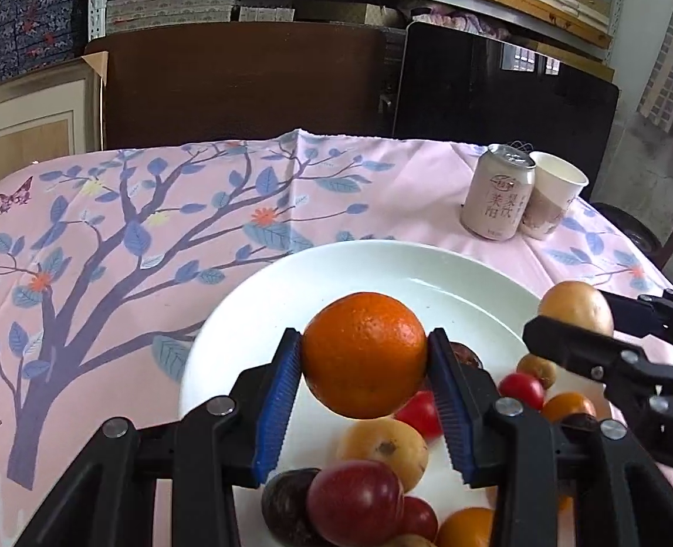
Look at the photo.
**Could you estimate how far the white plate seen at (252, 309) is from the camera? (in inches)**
Somewhere near 8.6 in.

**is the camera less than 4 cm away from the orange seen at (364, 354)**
No.

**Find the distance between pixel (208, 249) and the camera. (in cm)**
I'd estimate 30.2 cm.

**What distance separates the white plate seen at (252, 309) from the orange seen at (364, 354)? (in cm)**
Around 12.7 cm, point to point.

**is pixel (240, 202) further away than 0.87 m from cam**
No.

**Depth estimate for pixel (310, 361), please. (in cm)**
11.4 cm or so.

